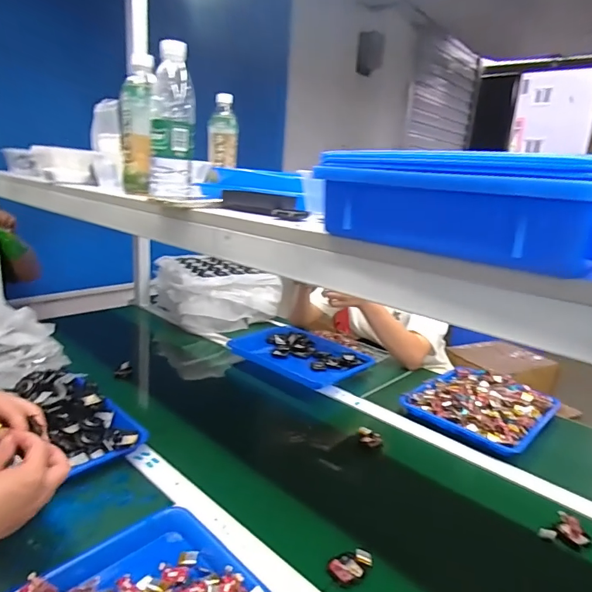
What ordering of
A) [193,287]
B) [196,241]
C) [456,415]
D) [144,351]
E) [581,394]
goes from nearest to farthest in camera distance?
[196,241] < [456,415] < [193,287] < [144,351] < [581,394]

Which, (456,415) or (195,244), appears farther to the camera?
(456,415)

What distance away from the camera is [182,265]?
1.335m

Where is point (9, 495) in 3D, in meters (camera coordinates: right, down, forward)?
(-0.289, 0.201, 0.442)

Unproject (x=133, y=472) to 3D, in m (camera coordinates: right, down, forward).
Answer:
(-0.246, 0.269, 0.667)

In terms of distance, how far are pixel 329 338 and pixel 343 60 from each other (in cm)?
198.3

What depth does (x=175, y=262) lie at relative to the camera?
135.1 cm

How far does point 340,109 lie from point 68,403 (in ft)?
7.660

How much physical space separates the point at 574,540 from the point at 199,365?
96.3cm

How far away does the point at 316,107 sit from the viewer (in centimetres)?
247.5

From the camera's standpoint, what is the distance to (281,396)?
1.035 metres

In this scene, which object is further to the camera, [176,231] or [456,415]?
[456,415]

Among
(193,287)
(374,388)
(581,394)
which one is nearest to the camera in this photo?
(374,388)

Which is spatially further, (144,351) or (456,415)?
(144,351)

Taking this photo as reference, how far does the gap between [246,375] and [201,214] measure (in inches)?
24.47

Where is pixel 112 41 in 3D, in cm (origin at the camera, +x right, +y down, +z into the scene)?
(-50.3, -69.9, 120.5)

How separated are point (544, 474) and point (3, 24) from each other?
4.768ft

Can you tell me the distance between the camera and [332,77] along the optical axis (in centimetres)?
251.0

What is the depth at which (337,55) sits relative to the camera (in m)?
2.483

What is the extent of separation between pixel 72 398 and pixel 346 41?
2.460 meters

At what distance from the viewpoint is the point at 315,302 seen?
4.378 ft

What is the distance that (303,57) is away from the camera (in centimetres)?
232.3

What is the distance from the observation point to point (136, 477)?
0.657 meters
